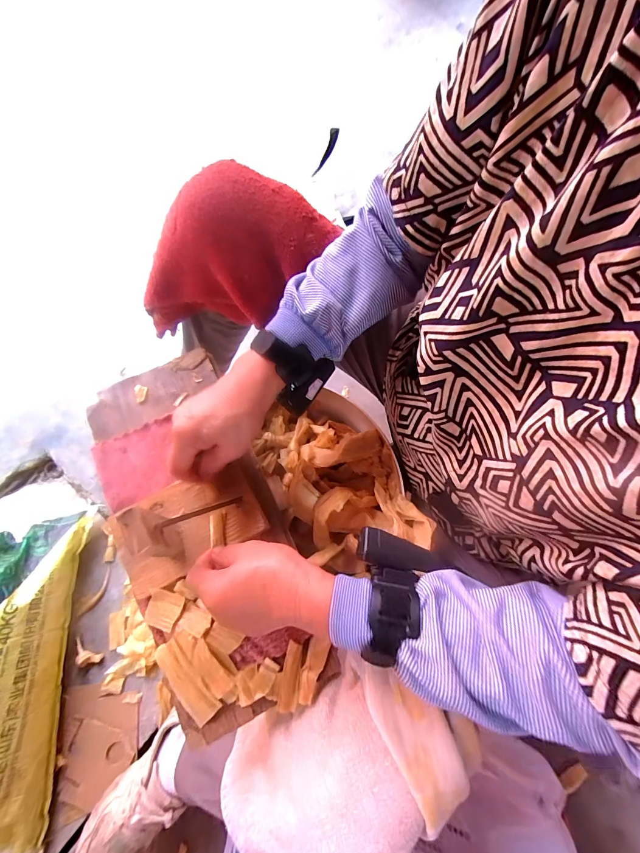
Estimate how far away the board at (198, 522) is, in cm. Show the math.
Edge pixels: (140, 375), (261, 712)
True span ≈ 37.8 cm
Span in the image = √((261 − 140)² + (712 − 375)²) = 358 px
Focal length ≈ 340 px
Depth = focal length × true span / span in the image = 340 × 37.8 / 358 = 35.9 cm
